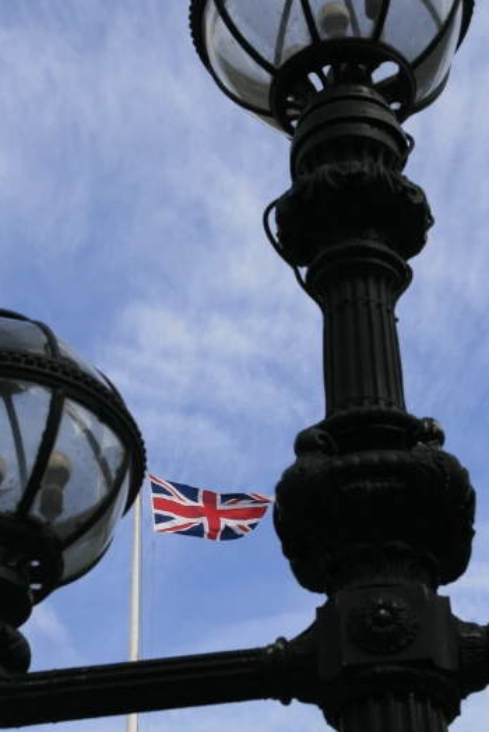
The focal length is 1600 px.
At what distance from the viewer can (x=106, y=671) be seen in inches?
158

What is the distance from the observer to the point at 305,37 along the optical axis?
5.06m

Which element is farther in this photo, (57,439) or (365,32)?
(365,32)

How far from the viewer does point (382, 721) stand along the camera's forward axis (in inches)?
146

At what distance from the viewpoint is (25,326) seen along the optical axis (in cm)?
458

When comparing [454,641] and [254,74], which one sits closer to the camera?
[454,641]

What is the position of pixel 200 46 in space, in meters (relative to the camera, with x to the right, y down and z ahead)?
(-0.15, -1.07, 5.41)

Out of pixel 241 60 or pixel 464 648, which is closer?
pixel 464 648

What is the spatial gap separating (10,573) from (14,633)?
157 mm

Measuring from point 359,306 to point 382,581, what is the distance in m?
0.98

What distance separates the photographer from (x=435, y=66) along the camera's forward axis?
17.3 feet

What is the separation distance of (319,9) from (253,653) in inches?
83.3

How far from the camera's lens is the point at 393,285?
4.73 m

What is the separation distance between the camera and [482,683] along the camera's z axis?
3.86 m

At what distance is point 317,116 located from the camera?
4940mm

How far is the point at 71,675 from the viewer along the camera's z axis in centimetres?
403

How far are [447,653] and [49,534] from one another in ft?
3.66

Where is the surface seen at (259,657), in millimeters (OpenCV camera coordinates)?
(36, 720, 3945)

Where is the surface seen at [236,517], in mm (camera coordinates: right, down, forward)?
(-132, 2615, 27589)

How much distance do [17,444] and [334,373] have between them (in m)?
0.91

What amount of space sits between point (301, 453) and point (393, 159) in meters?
1.16
